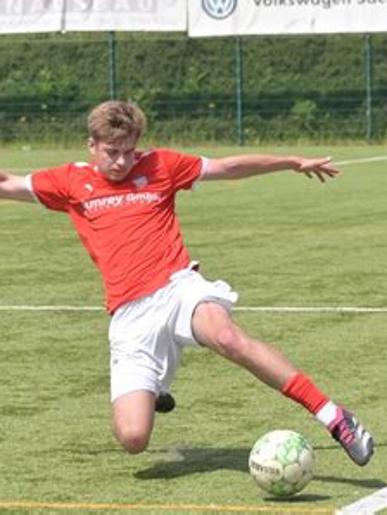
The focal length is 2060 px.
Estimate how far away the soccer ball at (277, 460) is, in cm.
764.1
